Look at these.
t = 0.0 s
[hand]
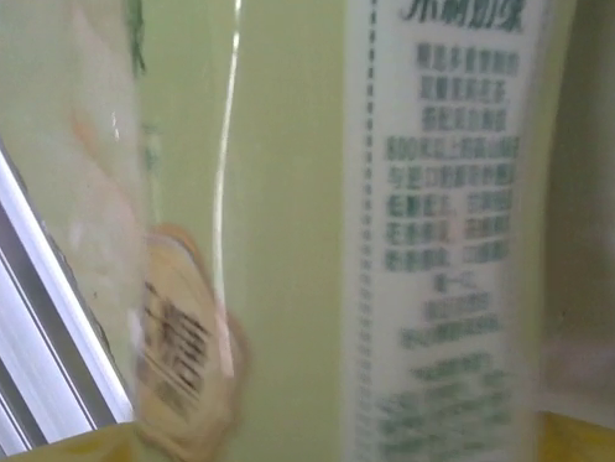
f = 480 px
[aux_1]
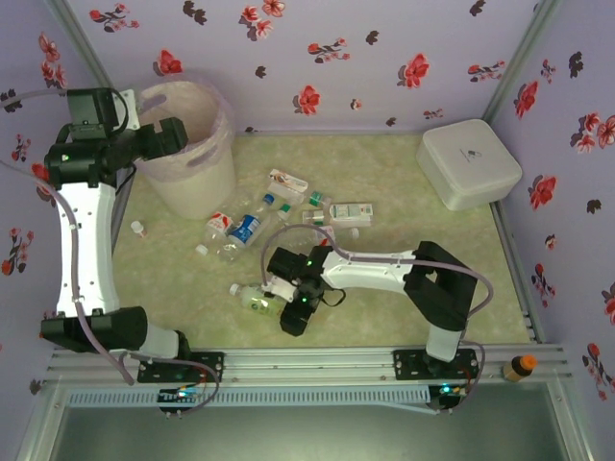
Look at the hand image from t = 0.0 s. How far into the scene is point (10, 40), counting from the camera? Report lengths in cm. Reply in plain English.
Point (10, 40) sits about 11.9 centimetres away.

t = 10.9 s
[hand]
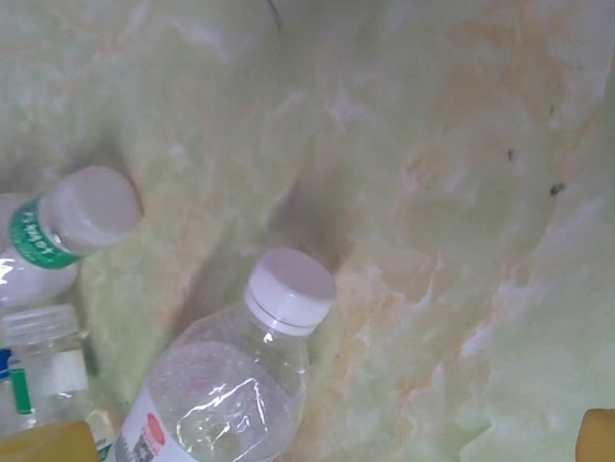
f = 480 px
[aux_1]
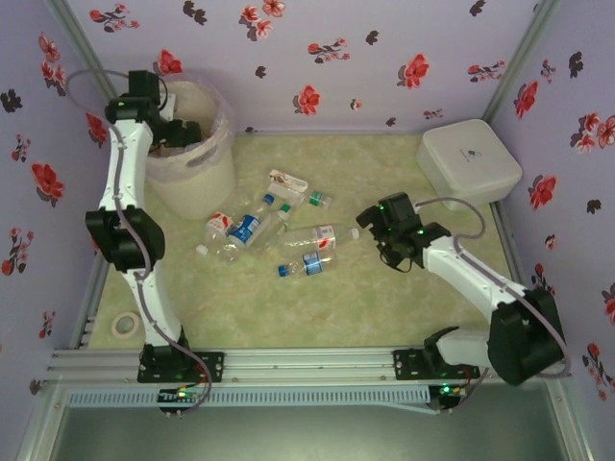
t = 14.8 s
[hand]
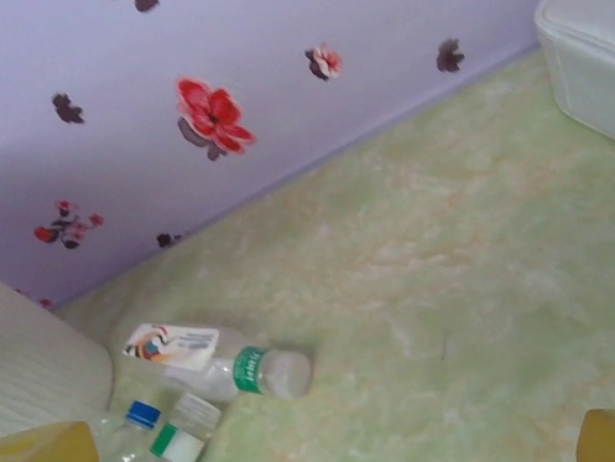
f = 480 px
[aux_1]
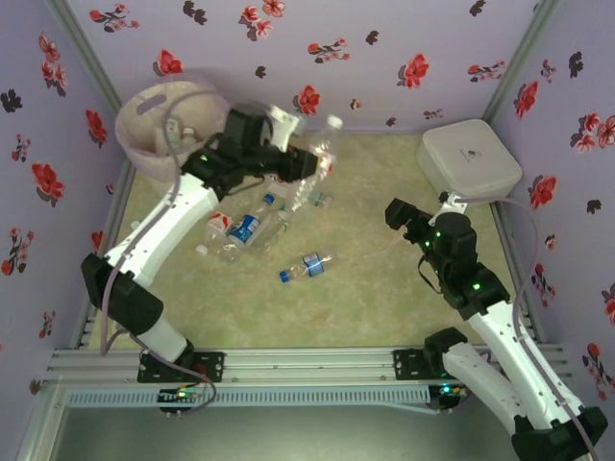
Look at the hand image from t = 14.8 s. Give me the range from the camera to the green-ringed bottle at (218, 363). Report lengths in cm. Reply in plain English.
It's about 43.1 centimetres away.

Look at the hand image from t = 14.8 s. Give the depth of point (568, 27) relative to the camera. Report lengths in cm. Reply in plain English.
37.0 centimetres, roughly.

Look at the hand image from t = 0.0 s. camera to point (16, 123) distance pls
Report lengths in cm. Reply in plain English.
Its depth is about 12.5 centimetres.

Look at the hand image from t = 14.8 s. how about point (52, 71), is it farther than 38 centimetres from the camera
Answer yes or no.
yes

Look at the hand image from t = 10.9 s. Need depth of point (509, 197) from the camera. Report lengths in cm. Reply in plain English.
Approximately 15.8 centimetres.

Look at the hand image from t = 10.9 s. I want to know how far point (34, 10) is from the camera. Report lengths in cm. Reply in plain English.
29.5 centimetres or so.

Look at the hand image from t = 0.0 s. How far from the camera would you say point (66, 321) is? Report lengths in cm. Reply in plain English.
I'd say 13.6 centimetres.

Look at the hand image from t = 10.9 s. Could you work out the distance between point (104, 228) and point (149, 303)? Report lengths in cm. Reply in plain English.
About 5.6 centimetres, straight-line.

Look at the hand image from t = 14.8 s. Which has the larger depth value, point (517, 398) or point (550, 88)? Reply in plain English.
Point (550, 88) is the more distant one.

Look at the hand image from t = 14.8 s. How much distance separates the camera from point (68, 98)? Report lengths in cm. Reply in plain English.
Its depth is about 59.5 centimetres.

